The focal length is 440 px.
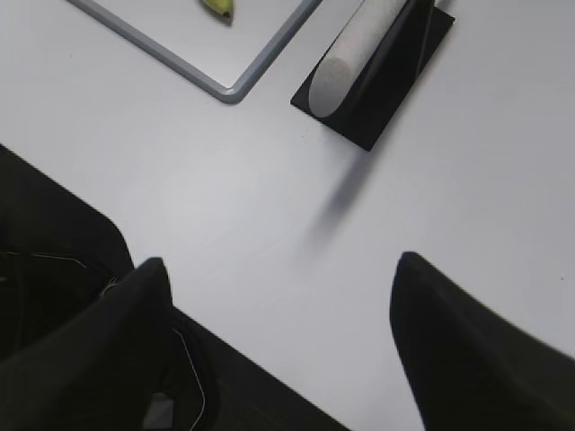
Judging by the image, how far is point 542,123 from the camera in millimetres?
376

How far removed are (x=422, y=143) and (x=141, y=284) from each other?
30.6 centimetres

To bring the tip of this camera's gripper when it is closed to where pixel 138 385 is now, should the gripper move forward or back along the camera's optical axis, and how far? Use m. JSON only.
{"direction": "back", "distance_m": 0.024}

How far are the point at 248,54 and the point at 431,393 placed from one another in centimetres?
32.0

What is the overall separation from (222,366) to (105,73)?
0.66m

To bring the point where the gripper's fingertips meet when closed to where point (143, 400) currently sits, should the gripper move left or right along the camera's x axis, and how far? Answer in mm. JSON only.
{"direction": "left", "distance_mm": 32}

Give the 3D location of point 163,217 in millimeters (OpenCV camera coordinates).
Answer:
(-94, 14, 329)

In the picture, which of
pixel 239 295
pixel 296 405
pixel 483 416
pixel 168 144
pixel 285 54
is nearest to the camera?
pixel 483 416

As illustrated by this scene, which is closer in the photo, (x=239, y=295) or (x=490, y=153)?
(x=239, y=295)

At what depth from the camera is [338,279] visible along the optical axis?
32.7cm

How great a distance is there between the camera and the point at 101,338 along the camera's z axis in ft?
0.26

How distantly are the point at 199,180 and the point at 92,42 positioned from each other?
148mm

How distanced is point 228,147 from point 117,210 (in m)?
0.10

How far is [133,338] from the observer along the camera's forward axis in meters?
0.09

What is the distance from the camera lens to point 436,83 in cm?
37.9

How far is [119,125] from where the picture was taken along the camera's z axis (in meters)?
0.35

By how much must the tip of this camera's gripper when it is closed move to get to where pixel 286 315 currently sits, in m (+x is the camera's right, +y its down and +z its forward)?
(-0.001, 0.058, 0.195)

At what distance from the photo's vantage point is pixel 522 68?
38.9cm

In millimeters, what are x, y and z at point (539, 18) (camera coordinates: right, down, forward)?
(228, -165, 405)

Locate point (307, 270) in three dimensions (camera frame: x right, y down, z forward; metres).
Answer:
(0.014, 0.053, 0.327)

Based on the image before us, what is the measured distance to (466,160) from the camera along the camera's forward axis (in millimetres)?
362

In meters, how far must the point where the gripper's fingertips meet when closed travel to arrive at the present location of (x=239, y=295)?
0.20

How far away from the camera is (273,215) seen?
0.34 metres

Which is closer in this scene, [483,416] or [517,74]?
[483,416]

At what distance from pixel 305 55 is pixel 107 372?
338mm

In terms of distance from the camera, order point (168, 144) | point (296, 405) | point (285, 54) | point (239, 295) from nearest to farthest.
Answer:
point (239, 295) < point (168, 144) < point (285, 54) < point (296, 405)

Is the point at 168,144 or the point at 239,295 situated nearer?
the point at 239,295
